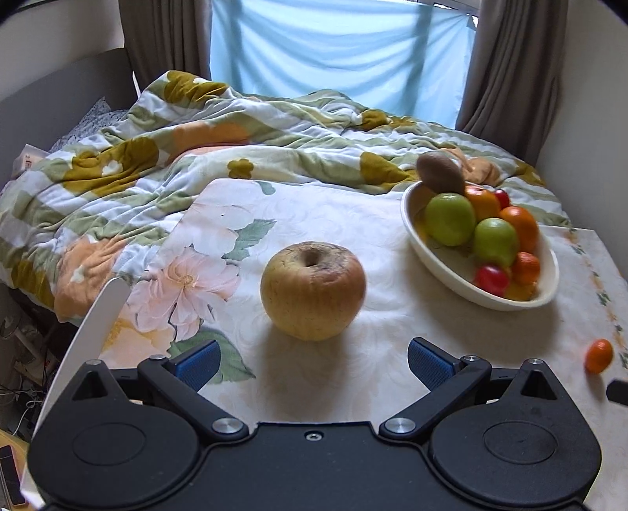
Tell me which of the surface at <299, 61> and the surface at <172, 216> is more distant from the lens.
The surface at <299, 61>

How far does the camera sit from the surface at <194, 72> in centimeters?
109.3 cm

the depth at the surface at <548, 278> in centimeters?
24.1 cm

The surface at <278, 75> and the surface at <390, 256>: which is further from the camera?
The surface at <278, 75>

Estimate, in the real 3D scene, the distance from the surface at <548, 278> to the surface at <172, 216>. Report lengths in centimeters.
68.6 cm

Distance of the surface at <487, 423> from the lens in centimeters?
5.5 cm

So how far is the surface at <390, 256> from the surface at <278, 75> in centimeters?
140.5 cm

